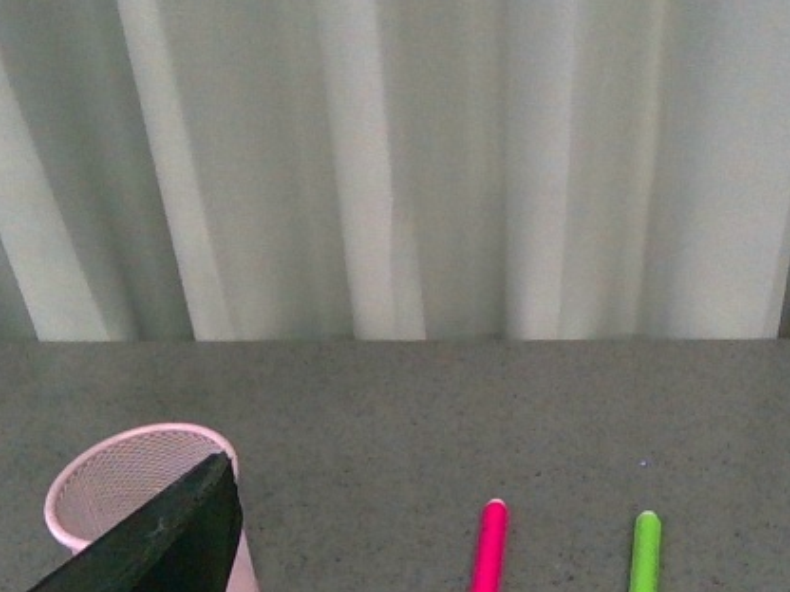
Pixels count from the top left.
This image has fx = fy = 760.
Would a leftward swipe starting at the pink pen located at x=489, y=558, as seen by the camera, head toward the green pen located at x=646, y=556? no
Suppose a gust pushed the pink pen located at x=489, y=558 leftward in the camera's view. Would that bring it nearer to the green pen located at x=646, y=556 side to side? no
